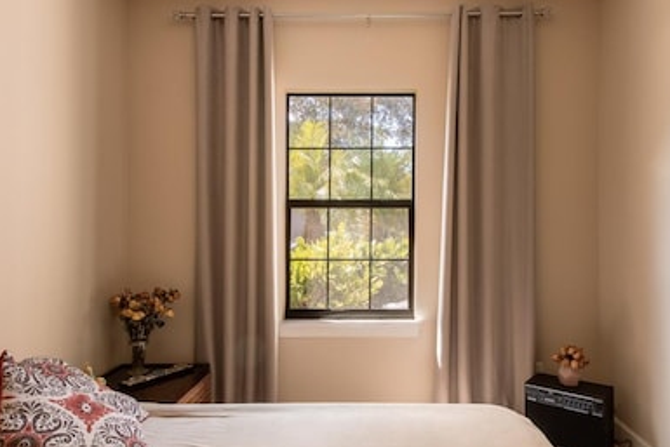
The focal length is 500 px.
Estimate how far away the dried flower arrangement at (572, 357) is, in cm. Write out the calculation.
Edge pixels: (552, 355), (588, 364)
True size ≈ 20.6 cm
Size in pixels = √((588 - 552)² + (364 - 355)²) = 37 px
Depth = focal length × true size / size in pixels = 500 × 20.6 / 37 = 278.4 cm
